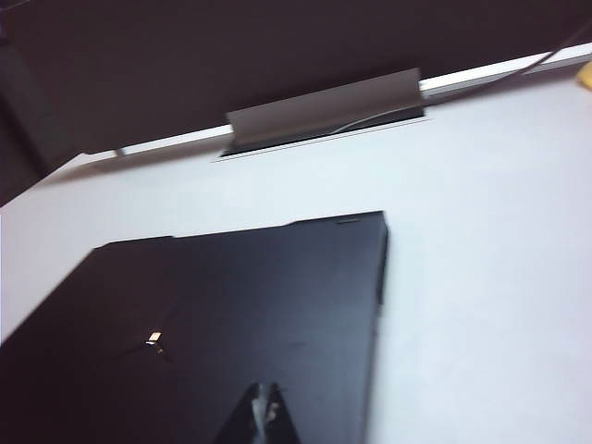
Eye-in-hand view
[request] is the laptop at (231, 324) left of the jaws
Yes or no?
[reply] yes
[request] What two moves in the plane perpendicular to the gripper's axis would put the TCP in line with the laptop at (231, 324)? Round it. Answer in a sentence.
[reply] Go 0.05 m left and 0.17 m down.
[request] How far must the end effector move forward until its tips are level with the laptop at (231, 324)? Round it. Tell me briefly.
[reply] Roughly 0.19 m ahead of the tips.
